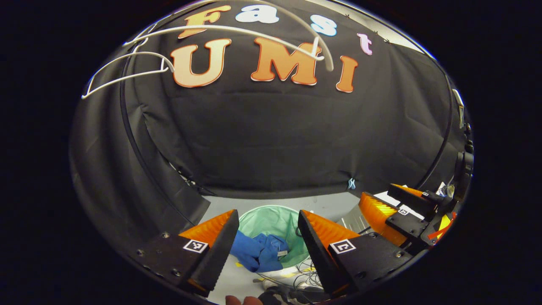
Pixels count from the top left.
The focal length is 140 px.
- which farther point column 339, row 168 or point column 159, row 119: Point column 339, row 168
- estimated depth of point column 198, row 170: 0.912 metres
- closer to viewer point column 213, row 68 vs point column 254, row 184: Point column 213, row 68
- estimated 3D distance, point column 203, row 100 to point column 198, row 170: 0.596 metres
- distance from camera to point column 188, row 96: 0.536 metres
